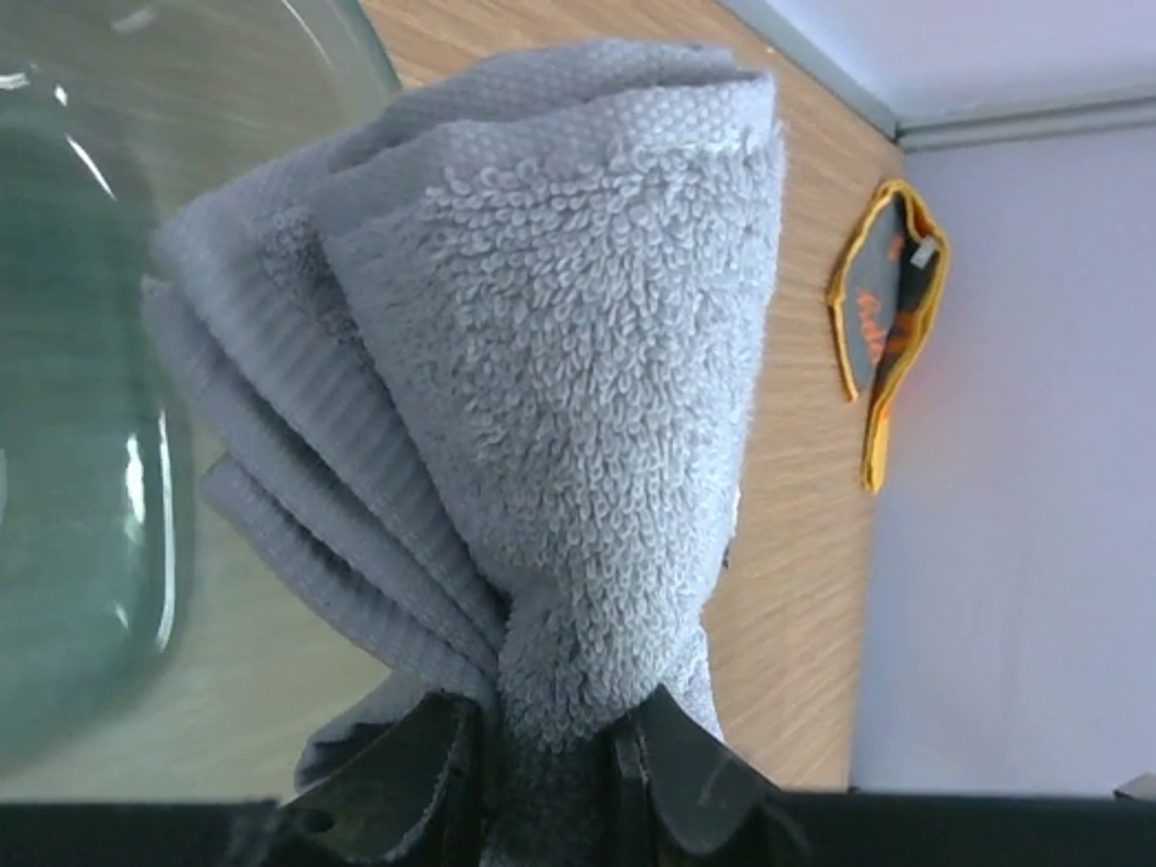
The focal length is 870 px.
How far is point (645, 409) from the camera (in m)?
0.096
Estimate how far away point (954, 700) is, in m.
0.924
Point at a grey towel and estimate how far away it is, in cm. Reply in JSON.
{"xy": [464, 332], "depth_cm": 9.4}
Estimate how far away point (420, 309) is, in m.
0.095
